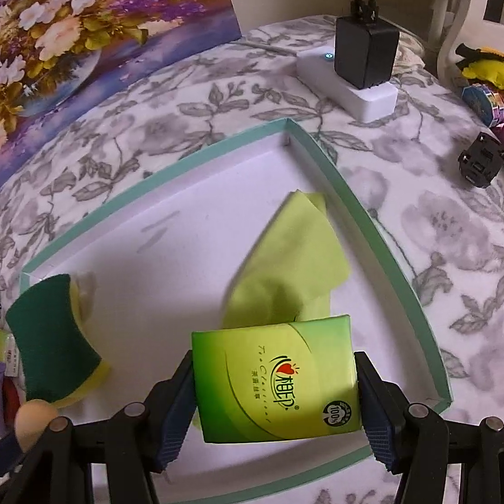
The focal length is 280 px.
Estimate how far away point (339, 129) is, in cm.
21.7
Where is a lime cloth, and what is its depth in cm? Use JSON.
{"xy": [291, 266], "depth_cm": 16.1}
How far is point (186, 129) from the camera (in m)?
0.24
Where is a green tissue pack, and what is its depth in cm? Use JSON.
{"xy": [275, 379], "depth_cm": 9.5}
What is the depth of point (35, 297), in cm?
17.3
